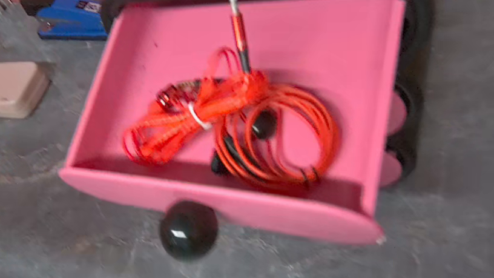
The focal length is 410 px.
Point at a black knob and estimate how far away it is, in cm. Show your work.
Location: (189, 227)
Opposite edges: (159, 230), (217, 230)
Apparent size = 217 - 159 = 58 px
True size ≈ 2.9 cm
Depth = focal length * true size / apparent size = 410 * 2.9 / 58 = 20.5 cm
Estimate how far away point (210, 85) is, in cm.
22.5
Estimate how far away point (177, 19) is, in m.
0.280
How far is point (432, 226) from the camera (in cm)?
29.8
